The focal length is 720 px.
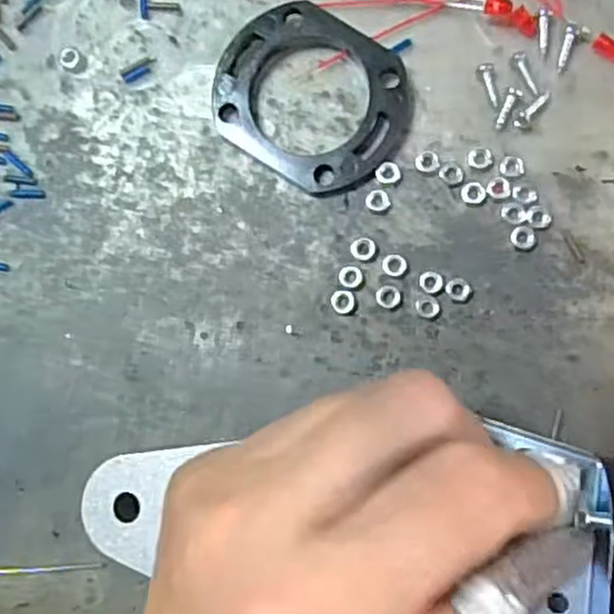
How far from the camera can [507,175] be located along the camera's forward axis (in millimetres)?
208

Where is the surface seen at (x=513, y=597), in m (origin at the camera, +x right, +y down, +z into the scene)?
(0.043, 0.060, 0.148)

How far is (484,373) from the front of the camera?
0.206 m

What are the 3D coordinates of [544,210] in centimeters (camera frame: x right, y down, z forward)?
(7.0, -2.8, 20.6)

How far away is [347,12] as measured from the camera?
0.722 ft

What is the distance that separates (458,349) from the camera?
0.682 ft

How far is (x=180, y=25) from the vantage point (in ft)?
0.741

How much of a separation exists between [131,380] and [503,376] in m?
0.110

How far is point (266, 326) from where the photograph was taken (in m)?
0.215

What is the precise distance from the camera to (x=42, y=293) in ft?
0.733

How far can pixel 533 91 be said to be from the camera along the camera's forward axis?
0.210 meters

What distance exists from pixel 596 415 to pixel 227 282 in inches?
4.47

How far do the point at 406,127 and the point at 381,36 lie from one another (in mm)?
30

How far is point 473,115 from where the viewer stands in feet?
0.699

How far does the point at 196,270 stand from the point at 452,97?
3.70 inches

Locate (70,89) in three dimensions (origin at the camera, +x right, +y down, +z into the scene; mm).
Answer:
(-75, -69, 229)

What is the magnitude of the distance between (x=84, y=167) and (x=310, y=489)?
13.9cm

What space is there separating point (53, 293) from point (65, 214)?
2.5 cm
